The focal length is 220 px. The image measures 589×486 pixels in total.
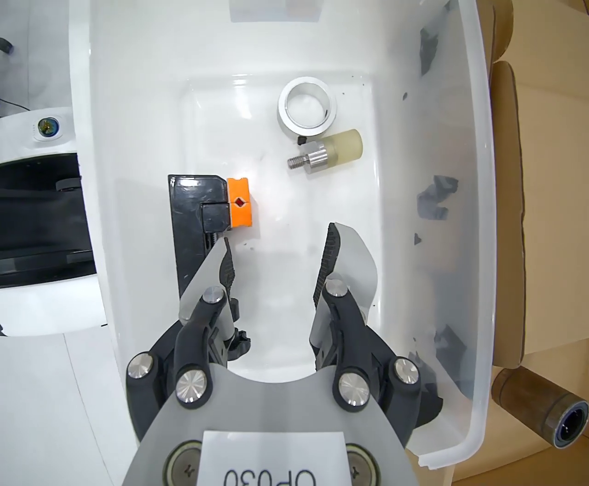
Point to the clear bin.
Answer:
(482, 221)

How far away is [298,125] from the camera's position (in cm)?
18.0

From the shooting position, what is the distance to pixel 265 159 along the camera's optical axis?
0.188 metres

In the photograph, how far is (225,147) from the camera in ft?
0.613

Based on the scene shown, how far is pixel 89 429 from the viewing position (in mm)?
647

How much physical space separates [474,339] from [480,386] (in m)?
0.028

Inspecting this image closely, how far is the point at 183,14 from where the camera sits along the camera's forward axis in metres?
0.150

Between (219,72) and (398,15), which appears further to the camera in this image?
(219,72)

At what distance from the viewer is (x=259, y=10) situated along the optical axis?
149mm

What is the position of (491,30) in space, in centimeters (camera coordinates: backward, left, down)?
(-9.9, -11.2, -11.5)

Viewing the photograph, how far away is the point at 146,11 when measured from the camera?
0.134 metres

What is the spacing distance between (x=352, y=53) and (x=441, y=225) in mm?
162

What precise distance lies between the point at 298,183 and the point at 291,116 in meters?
0.059

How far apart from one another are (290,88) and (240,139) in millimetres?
59

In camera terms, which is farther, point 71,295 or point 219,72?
point 71,295

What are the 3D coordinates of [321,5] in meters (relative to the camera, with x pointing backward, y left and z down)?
(-0.147, -0.029, -0.174)

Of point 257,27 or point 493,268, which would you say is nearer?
point 493,268

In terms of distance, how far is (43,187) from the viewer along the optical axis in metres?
0.476
